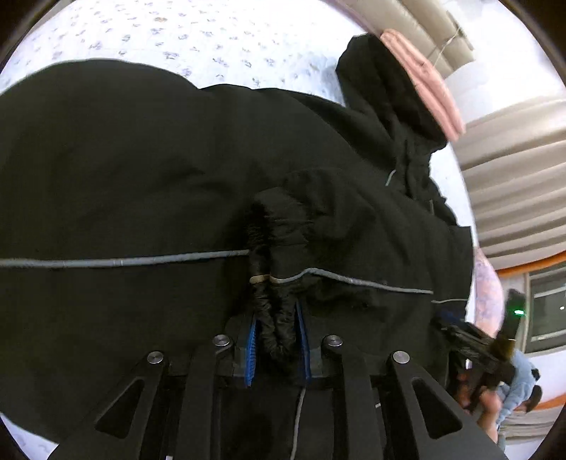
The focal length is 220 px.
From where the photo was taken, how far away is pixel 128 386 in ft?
0.144

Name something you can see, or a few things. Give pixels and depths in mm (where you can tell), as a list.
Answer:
- bed (198, 35)
- bunched-up sleeve cuff (272, 283): 102 mm

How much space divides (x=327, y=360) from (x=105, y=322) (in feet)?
0.311

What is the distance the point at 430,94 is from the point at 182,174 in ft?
3.567

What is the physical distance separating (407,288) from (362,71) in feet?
0.927

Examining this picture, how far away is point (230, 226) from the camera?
0.366 feet

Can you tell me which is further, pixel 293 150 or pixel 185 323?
pixel 293 150

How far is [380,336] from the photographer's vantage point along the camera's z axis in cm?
14.0

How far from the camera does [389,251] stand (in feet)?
0.489

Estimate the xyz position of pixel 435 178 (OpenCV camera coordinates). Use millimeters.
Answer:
(418, -163, 461)

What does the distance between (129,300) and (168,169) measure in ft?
0.220

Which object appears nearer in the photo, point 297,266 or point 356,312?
point 297,266

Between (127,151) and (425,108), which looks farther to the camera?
(425,108)

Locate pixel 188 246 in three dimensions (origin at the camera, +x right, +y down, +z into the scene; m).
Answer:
(-0.045, 0.004, 0.098)

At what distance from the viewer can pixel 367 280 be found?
0.443ft

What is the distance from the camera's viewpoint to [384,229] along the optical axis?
14.6cm

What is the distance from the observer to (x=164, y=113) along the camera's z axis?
0.324 feet

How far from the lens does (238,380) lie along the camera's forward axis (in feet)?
0.205
